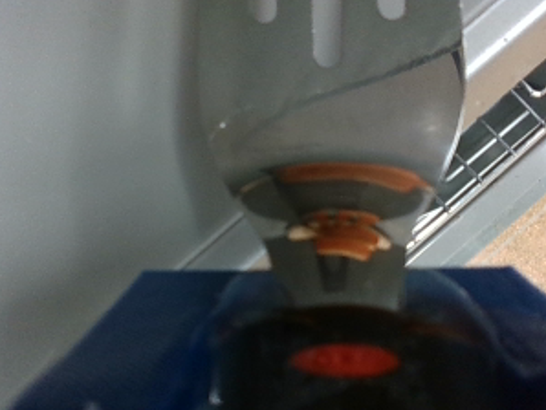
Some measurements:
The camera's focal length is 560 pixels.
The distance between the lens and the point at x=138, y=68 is 127 mm.
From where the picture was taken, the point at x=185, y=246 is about 120 mm away.
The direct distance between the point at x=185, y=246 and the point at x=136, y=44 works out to 47 mm.
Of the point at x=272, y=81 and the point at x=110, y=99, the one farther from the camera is the point at x=110, y=99.
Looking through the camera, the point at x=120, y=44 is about 128 mm away.
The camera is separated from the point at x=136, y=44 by 128 mm.
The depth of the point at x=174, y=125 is 124 mm.
